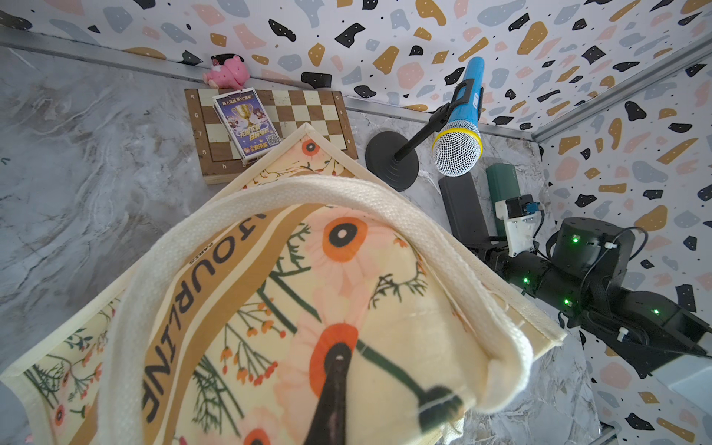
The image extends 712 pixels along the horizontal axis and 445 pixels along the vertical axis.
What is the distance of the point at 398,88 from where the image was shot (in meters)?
0.50

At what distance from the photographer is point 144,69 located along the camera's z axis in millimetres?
356

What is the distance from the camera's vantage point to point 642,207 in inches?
22.19

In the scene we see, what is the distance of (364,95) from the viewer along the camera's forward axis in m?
0.51

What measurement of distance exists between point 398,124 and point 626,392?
0.80 metres

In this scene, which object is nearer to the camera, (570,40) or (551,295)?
(551,295)

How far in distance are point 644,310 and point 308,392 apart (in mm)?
401

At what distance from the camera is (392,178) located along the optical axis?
468 millimetres

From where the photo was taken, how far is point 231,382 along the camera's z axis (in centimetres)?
10.9

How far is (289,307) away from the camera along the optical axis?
118 mm

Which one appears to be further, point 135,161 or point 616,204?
point 616,204

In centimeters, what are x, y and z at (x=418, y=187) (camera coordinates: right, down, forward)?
(13.5, -8.5, 50.8)

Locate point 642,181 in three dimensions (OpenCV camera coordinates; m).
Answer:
(0.654, -0.109, 0.562)

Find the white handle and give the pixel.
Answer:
[385,200]

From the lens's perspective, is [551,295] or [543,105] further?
[543,105]

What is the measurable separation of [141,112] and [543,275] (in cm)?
60.1

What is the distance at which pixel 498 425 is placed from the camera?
483mm

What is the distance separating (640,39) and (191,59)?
772 mm
